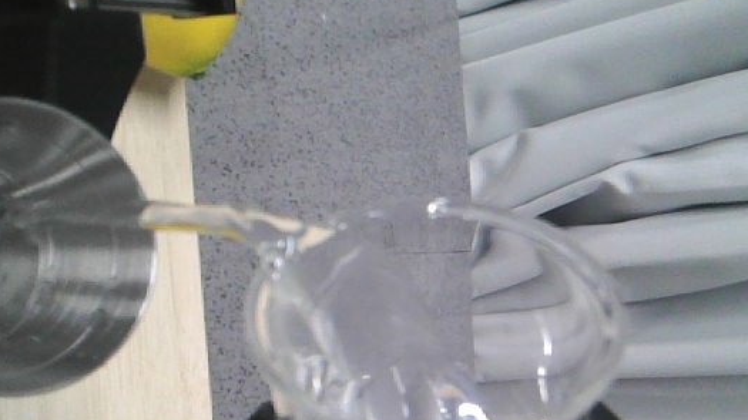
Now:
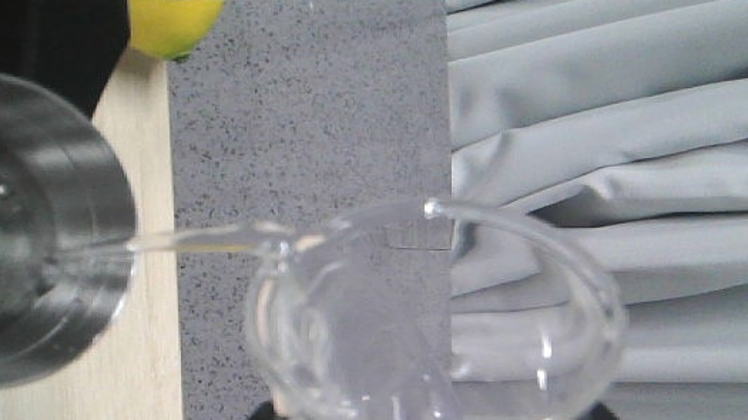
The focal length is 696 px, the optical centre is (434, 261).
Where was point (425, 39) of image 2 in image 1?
[438, 44]
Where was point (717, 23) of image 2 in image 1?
[729, 13]
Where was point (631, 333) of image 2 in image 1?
[655, 328]
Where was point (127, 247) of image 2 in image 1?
[146, 256]
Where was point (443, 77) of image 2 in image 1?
[458, 81]
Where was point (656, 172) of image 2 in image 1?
[674, 166]
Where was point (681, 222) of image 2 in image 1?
[702, 214]
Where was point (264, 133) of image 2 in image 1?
[281, 144]
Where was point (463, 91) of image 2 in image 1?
[478, 94]
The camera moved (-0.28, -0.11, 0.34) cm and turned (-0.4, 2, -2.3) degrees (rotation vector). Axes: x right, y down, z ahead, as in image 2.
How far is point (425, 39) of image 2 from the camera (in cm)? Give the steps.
Same point in image 1: (438, 44)
Lens distortion: small
Without the rotation = (438, 44) rotated by (0.4, -2, 2.3) degrees = (423, 38)
Disparity in x = 423 - 425 = -2 px, too small to triangulate
Estimated depth ≈ 58.2 cm
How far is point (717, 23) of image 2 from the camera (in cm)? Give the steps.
Same point in image 1: (729, 13)
Lens distortion: small
Without the rotation = (729, 13) rotated by (0.4, -2, 2.3) degrees = (711, 23)
Disparity in x = 711 - 717 = -6 px, too small to triangulate
Estimated depth ≈ 50.7 cm
